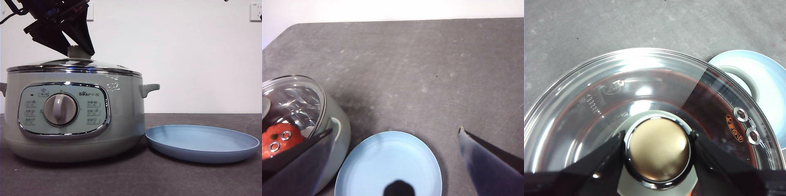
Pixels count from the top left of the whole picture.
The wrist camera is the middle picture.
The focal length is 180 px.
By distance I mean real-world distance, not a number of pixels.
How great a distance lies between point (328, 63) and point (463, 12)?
50.0 centimetres

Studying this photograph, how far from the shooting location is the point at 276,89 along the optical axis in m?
0.41

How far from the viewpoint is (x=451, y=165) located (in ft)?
1.17

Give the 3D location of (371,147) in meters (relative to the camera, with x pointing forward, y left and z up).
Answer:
(0.404, 0.055, -0.109)

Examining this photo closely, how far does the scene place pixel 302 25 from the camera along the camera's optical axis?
911 mm

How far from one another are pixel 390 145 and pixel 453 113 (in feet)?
0.52

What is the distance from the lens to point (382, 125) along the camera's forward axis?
0.45 metres

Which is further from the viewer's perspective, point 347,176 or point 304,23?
point 304,23

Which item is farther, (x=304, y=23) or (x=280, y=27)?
(x=280, y=27)

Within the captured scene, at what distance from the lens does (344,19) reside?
82.4cm

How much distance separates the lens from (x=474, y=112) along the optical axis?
1.357 ft

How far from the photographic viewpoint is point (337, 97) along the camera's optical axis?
53.9 cm

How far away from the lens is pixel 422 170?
0.36 m

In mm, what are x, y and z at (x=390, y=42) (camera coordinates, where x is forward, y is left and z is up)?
(656, 21, 197)

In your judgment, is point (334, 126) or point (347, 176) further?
point (347, 176)

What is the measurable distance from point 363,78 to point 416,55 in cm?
18.1

